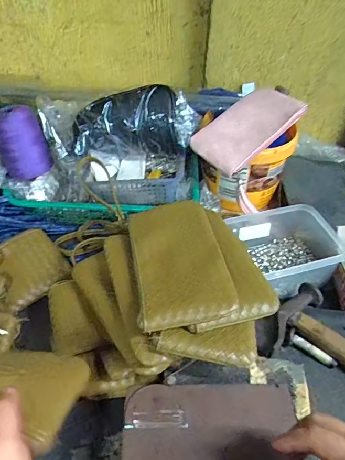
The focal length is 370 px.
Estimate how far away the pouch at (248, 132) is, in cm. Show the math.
Edges: (206, 161), (291, 97)
Actual span ~ 19.3 cm
Span in pixels = sqrt((291 - 206)**2 + (161 - 97)**2) = 106 px
Depth = focal length * actual span / span in pixels = 370 * 19.3 / 106 = 67.4 cm
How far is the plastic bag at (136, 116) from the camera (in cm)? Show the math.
Edges: (73, 123), (198, 122)
Actual span ~ 21.7 cm
Span in pixels = sqrt((198 - 73)**2 + (123 - 122)**2) = 125 px
Depth = focal length * actual span / span in pixels = 370 * 21.7 / 125 = 64.2 cm
